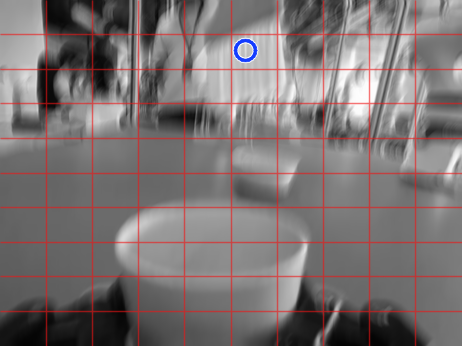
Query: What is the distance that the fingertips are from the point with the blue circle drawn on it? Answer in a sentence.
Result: Measured at the fingertips, my distance to the point with the blue circle drawn on it is 28.0 centimeters.
